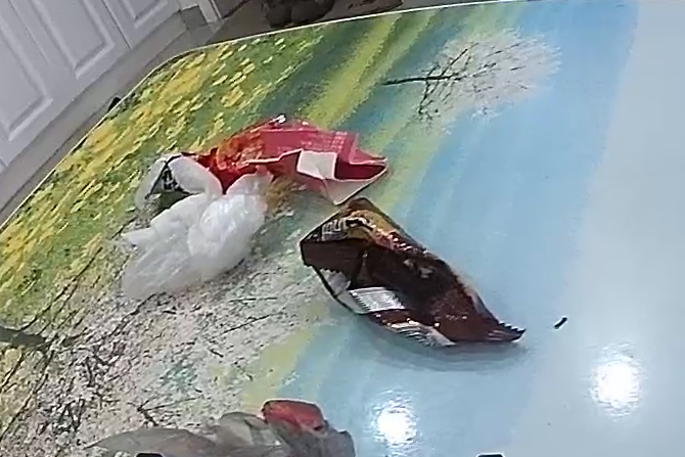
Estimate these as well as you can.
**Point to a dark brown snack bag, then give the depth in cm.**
column 402, row 293, 25.1 centimeters

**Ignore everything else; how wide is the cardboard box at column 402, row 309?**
Cardboard box not visible

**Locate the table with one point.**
column 637, row 169

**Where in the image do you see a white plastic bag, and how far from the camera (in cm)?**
column 191, row 235, 32.4 centimeters

